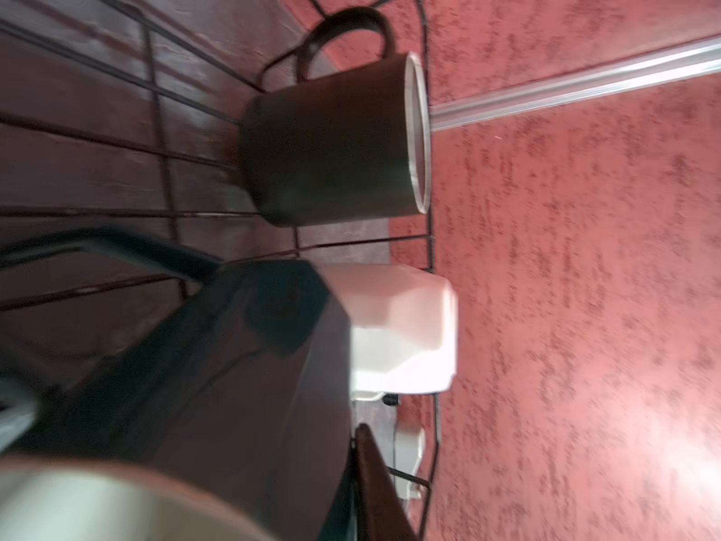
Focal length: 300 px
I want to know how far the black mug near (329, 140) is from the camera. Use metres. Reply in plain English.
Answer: The estimated depth of the black mug near (329, 140) from the camera is 0.155 meters.
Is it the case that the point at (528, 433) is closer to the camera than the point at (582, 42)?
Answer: no
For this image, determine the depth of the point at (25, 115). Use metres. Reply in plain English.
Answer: Relative to the camera, the point at (25, 115) sits at a depth of 0.100 meters.
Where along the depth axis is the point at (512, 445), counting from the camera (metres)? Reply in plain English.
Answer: The estimated depth of the point at (512, 445) from the camera is 0.621 meters.
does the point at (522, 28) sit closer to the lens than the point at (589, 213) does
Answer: yes
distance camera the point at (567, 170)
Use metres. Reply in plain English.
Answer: The photo places the point at (567, 170) at a depth of 0.553 meters.
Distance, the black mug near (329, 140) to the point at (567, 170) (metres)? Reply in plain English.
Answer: As the crow flies, the black mug near (329, 140) to the point at (567, 170) is 0.552 meters.
